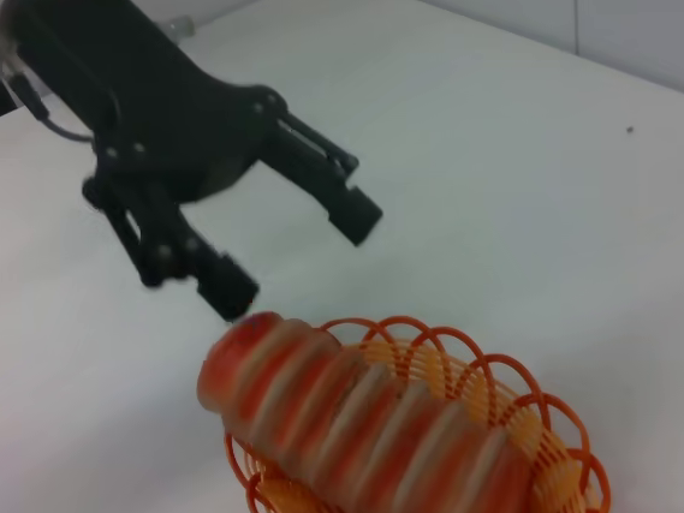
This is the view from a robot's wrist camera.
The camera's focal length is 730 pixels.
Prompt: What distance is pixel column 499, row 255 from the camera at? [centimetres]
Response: Approximately 43.0 centimetres.

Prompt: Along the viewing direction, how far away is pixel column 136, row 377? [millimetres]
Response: That's 429 millimetres.

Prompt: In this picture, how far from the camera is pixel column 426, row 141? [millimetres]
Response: 547 millimetres, roughly.

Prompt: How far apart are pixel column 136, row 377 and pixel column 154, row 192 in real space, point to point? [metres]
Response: Close to 0.199 metres.

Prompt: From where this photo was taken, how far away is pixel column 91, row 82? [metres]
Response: That's 0.266 metres.

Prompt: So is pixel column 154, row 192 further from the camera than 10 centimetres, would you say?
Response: yep

